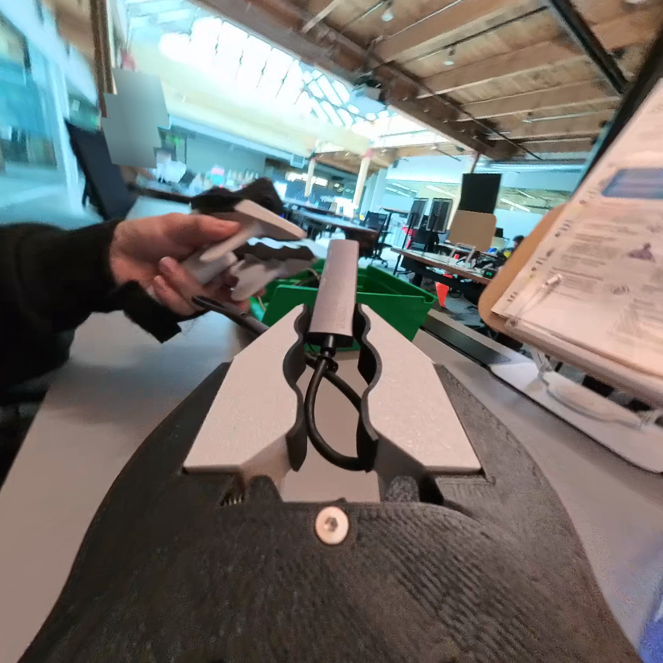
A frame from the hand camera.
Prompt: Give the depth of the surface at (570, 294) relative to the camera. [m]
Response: Somewhere near 0.381 meters.

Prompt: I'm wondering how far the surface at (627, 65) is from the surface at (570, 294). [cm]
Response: Close to 589.2 centimeters.

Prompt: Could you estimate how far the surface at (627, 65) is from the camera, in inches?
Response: The depth is 142.9 inches.

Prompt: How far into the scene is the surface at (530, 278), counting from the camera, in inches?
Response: I'd say 16.6 inches.

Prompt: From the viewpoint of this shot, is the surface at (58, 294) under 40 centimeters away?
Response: yes

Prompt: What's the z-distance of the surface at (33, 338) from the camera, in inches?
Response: It's about 9.0 inches away.

